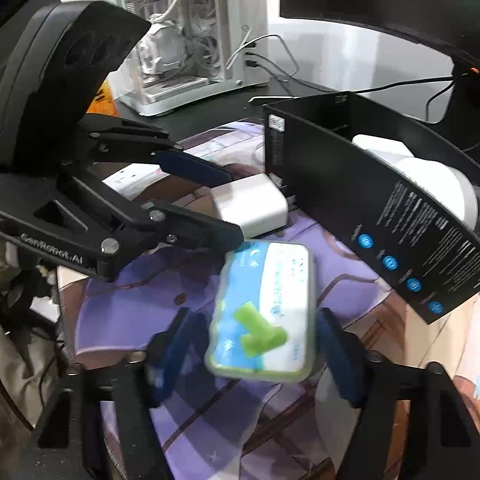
**Question:** Which half of the photo could you skip when looking for the part of the black open box @ (391, 206), left or right?
**Answer:** left

**Question:** Assuming grippers parked at each side edge of the image and the closer one picks things up, will the right gripper pick up the black open box @ (391, 206)?
**Answer:** yes

